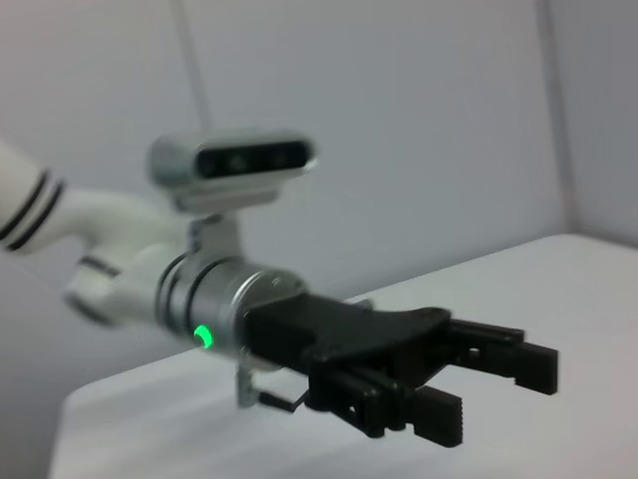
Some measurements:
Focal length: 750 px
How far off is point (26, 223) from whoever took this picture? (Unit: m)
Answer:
0.538
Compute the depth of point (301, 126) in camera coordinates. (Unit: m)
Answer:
0.892
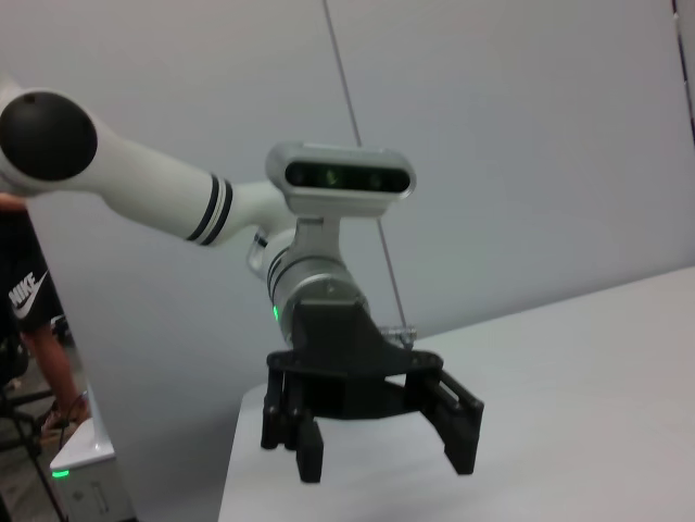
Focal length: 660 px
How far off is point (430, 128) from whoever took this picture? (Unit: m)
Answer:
0.831
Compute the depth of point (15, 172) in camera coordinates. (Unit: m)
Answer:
0.456
